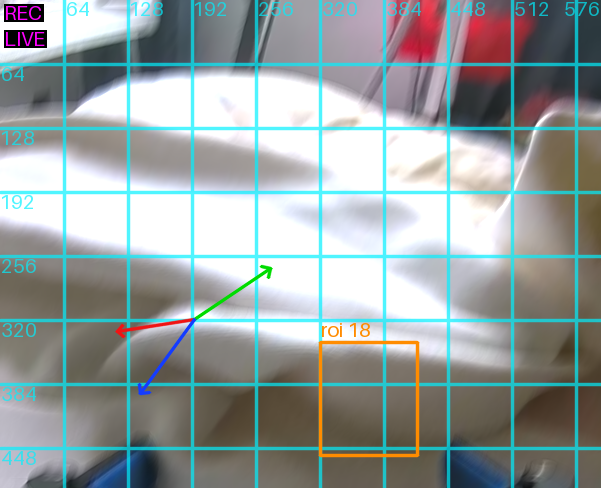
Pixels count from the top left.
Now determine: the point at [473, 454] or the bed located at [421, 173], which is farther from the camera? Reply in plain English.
Of the point at [473, 454] and the bed located at [421, 173], the one with the larger depth is the bed located at [421, 173].
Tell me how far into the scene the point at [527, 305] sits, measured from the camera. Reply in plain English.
The point at [527, 305] appears at a camera distance of 19.4 cm.
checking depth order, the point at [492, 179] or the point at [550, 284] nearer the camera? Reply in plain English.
Comparing the point at [492, 179] and the point at [550, 284], the smaller distance from the camera belongs to the point at [550, 284].
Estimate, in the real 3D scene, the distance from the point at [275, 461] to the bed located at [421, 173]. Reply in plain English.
Taking depth into account, the point at [275, 461] and the bed located at [421, 173] are 31.5 cm apart.
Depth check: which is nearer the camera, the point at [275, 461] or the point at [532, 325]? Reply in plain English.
When the point at [275, 461] and the point at [532, 325] are compared by distance to the camera, the closer is the point at [275, 461].
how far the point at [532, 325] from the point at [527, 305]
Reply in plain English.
Measured in 3D, the distance from the point at [532, 325] to the point at [527, 305] is 0.9 cm.
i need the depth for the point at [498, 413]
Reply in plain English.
The camera is separated from the point at [498, 413] by 17.6 cm.
